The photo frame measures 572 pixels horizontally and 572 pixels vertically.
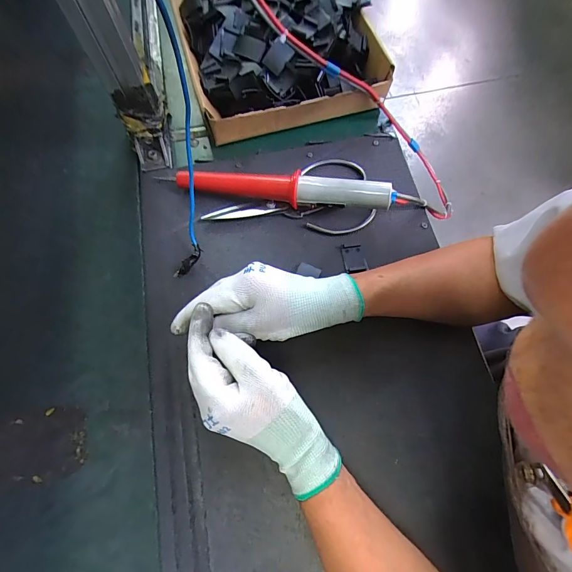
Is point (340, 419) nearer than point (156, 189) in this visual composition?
Yes

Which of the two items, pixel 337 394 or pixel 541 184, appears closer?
pixel 337 394

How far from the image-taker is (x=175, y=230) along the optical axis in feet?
1.387

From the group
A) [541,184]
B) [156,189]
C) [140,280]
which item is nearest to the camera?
[140,280]

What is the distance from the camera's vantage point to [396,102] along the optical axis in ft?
5.344

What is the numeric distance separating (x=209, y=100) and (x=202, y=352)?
33.6 centimetres

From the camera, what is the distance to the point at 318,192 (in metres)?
0.395

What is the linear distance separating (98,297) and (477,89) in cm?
193.3

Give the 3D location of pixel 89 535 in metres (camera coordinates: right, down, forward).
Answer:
(-0.177, 0.225, 0.314)

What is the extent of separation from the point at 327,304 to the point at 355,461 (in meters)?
0.154

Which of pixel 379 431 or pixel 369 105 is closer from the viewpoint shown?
pixel 379 431

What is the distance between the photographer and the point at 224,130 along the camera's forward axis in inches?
17.17

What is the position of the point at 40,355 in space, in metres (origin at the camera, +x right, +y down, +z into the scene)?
(-0.265, 0.075, 0.377)

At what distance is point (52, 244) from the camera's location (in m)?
0.427

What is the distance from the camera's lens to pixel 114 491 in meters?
0.326

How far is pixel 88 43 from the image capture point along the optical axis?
344 millimetres

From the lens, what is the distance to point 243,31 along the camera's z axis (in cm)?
45.4

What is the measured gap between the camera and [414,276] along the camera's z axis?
334 millimetres

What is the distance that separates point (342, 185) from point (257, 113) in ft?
0.457

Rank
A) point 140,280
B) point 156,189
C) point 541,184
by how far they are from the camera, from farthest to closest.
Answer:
point 541,184
point 156,189
point 140,280

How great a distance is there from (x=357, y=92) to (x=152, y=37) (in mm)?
370

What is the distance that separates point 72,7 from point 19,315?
0.316m

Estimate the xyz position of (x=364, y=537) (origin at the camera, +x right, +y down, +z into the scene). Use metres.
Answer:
(0.060, 0.190, 0.265)
